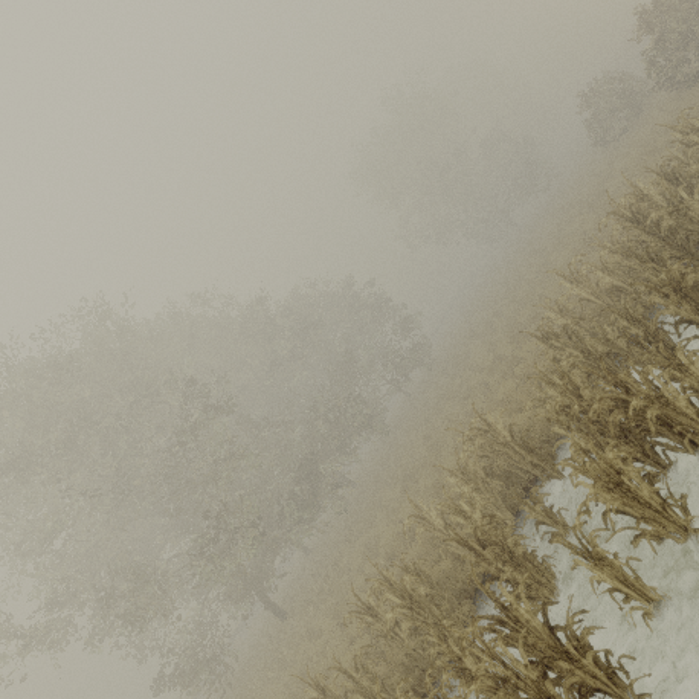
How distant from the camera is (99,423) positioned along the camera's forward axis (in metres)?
17.5

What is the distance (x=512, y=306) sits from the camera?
23.2m

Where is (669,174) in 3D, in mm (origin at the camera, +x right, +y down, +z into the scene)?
(6585, -3645, 10436)

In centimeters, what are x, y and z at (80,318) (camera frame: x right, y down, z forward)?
(-1338, -157, 2330)

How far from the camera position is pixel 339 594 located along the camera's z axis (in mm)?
16176

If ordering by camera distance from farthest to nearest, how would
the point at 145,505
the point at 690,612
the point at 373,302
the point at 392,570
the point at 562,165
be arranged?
the point at 562,165, the point at 373,302, the point at 145,505, the point at 392,570, the point at 690,612

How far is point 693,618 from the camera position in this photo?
18.5 feet

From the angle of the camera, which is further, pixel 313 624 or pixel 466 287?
pixel 466 287

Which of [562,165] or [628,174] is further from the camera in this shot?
[562,165]

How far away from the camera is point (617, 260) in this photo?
11201 mm

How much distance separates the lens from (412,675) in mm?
8623

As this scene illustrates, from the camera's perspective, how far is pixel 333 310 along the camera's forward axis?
33.1 m

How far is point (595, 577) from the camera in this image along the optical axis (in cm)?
554

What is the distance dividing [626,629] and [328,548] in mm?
19348

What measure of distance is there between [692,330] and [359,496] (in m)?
19.6

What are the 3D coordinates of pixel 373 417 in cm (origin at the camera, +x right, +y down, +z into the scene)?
(141, 427, 3157)

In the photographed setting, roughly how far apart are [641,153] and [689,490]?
17041 millimetres

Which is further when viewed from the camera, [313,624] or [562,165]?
[562,165]

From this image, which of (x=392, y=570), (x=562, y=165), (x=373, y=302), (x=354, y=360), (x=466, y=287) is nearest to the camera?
(x=392, y=570)

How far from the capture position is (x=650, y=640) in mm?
5906

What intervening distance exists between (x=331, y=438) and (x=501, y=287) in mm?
15362
